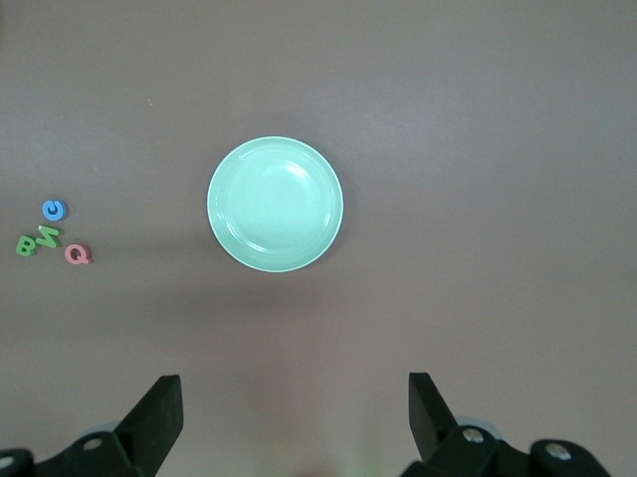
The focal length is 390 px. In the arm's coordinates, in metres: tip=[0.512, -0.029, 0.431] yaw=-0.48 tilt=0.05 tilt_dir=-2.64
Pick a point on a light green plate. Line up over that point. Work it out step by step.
Light green plate: at (275, 194)
Where the gripper would land: (318, 236)
Offset right in the image ≈ -0.063 m
Offset up in the image ≈ 0.063 m
Image right, in the arm's axes = (cos(yaw), sin(yaw)) = (cos(-0.48), sin(-0.48)) = (0.887, -0.462)
Image up, in the arm's axes = (-sin(yaw), cos(yaw)) = (0.462, 0.887)
Move = offset right × image right + offset up × image up = -0.063 × (0.887, -0.462) + 0.063 × (0.462, 0.887) = (-0.027, 0.085) m
New position = tip + move = (0.512, -0.029) + (-0.027, 0.085) = (0.485, 0.056) m
Distance to move = √((-0.027)² + 0.085²) = 0.089 m
Already lined up (within 0.02 m)? 0.089 ≥ 0.02, so no
